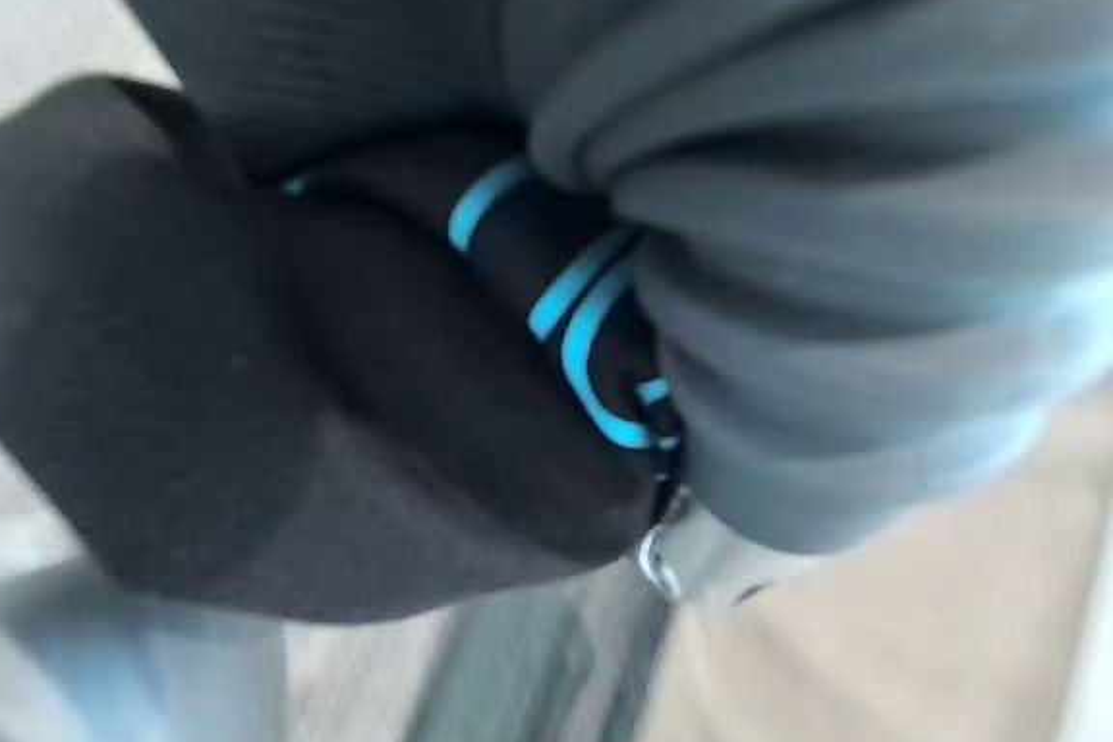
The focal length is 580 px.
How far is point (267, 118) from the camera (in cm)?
7.3
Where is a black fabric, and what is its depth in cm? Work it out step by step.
Location: (283, 406)
Opposite edges: (15, 116), (457, 599)
Span in pixels = √((457 - 15)² + (599 - 116)²) = 655 px
Actual span ≈ 8.7 cm
Depth = focal length · actual span / span in pixels = 580 · 8.7 / 655 = 7.7 cm
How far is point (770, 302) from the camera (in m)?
0.053
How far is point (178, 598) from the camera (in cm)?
8.0
